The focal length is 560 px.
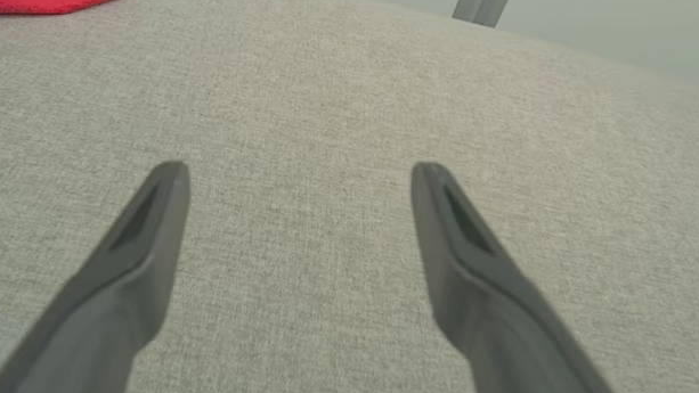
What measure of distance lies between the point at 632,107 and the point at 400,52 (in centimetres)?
16.5

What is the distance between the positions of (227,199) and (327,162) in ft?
0.184

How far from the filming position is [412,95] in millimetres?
331

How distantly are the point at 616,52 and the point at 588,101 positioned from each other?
0.534 meters

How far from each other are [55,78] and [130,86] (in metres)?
0.037

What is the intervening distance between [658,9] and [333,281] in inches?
30.75

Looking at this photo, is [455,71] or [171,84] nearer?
[171,84]

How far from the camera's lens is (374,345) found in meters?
0.206

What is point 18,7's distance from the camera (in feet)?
0.947

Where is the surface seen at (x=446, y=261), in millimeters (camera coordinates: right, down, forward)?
(14, 9, 86)

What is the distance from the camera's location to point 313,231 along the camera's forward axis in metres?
0.233

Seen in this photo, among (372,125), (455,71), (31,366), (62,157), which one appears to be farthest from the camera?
(455,71)

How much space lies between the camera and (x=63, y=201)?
0.209 meters

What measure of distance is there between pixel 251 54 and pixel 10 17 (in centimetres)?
13.9

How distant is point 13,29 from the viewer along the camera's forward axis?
0.283 metres

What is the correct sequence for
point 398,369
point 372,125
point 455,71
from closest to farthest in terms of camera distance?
point 398,369
point 372,125
point 455,71

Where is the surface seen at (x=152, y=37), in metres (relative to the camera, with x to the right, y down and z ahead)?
(-0.115, -0.093, 0.309)

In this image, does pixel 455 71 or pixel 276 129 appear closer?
pixel 276 129

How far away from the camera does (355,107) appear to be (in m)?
0.306

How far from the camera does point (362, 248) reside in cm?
23.4

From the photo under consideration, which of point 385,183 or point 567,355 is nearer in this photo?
point 567,355

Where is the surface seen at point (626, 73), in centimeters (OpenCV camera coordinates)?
(21.8, -9.8, 45.8)

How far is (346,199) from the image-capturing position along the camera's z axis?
251 millimetres
